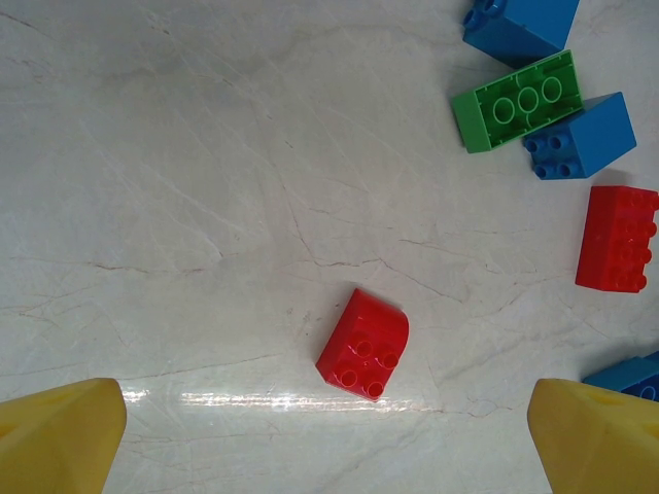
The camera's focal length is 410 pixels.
Sideways bump of the blue brick seen at (518, 31) with the gripper: trailing edge is right or left, camera view? left
To crop the green brick seen at (531, 98) out of this picture while leaving the red lego seen at (365, 347) in, which edge, left or right, should the crop come from? right
To shift a zoomed-in viewing window from the blue brick seen at (518, 31) over to the red lego seen at (365, 347), would the window move right or left? left
Should a centred tool travel away from or towards the left side of the frame to grab the green brick seen at (531, 98)? away from
